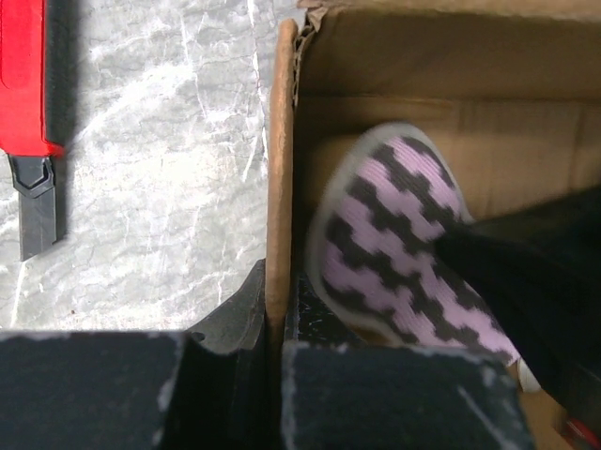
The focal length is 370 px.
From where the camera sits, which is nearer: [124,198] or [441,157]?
[441,157]

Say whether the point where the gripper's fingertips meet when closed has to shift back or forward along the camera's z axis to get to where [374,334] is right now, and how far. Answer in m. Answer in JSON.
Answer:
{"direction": "forward", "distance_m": 0.032}

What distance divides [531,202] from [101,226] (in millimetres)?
224

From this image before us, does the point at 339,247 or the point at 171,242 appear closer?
the point at 339,247

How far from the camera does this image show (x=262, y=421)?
7.3 centimetres

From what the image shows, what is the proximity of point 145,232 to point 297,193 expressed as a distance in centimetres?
8.5

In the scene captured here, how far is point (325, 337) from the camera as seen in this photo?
0.08 metres

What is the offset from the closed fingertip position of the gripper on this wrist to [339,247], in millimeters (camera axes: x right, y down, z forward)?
(24, -9, 15)

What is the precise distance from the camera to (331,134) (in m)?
0.18

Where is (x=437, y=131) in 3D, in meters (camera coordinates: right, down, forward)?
(0.067, -0.047, 0.179)

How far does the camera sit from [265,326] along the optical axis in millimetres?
85

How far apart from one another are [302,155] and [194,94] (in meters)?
0.07

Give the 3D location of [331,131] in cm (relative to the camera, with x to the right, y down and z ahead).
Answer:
(1.5, -4.6, 17.6)

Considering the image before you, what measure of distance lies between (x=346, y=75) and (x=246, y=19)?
0.257 ft

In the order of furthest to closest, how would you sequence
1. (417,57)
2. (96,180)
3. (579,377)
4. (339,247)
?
(96,180) > (339,247) > (417,57) > (579,377)

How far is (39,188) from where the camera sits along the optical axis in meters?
0.18

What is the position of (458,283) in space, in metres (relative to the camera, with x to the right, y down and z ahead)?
(0.076, 0.027, 0.174)

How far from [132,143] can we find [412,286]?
6.23 inches

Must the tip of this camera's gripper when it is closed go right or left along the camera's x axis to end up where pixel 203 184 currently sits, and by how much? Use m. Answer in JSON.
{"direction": "left", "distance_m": 0.045}

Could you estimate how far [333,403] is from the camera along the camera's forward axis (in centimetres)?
3.0

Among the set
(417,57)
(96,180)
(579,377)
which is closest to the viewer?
(579,377)

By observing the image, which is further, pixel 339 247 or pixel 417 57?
pixel 339 247

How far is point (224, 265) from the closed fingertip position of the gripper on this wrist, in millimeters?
61

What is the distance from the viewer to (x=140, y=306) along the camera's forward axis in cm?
19.6

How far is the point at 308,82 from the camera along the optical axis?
159mm

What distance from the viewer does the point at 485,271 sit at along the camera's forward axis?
0.14 meters

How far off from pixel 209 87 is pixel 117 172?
0.07 meters
